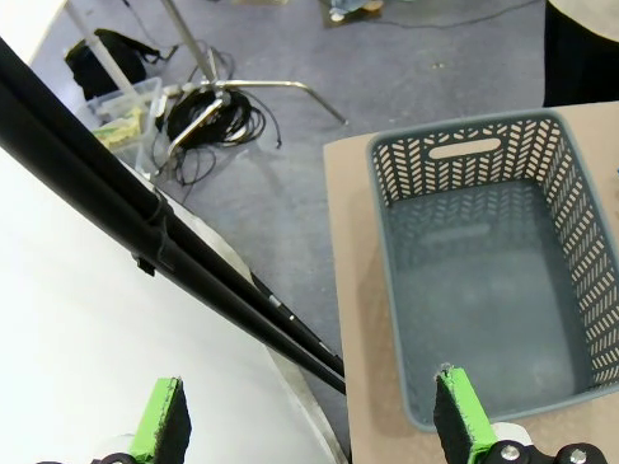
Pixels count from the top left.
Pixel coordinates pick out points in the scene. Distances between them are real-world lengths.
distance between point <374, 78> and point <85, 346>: 164 centimetres
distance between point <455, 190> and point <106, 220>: 42 centimetres
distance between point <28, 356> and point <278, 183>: 136 centimetres
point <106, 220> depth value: 29 centimetres
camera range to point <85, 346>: 52 centimetres
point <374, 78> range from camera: 185 centimetres
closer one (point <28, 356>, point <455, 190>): Point <28, 356>
